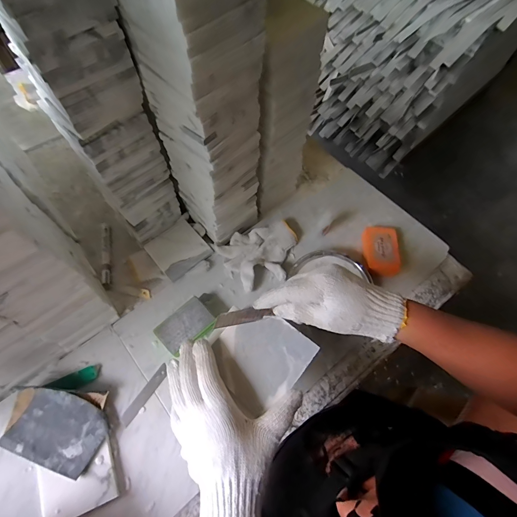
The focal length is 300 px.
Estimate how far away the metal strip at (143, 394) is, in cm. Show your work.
Opposite edges: (166, 368), (121, 424)
Actual span across the line of sight ≈ 11.9 cm
Span in the image = sqrt((166 - 121)^2 + (424 - 368)^2) = 72 px
Distance from the camera = focal length * actual span / span in the image = 300 * 11.9 / 72 = 49.6 cm
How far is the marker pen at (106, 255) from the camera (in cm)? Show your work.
Opposite edges: (106, 224), (106, 288)
Actual span across the line of sight ≈ 13.1 cm
Span in the image = 288 - 224 = 64 px
Distance from the camera = focal length * actual span / span in the image = 300 * 13.1 / 64 = 61.4 cm
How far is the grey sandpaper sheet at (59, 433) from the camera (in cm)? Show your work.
Opposite edges: (14, 403), (104, 441)
Actual span across the line of sight ≈ 15.1 cm
Span in the image = sqrt((104 - 14)^2 + (441 - 403)^2) = 98 px
Distance from the camera = focal length * actual span / span in the image = 300 * 15.1 / 98 = 46.2 cm
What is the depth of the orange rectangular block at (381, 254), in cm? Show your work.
Opposite edges: (381, 225), (382, 276)
Actual span across the line of sight ≈ 9.9 cm
Span in the image = sqrt((382 - 381)^2 + (276 - 225)^2) = 51 px
Distance from the camera = focal length * actual span / span in the image = 300 * 9.9 / 51 = 58.2 cm
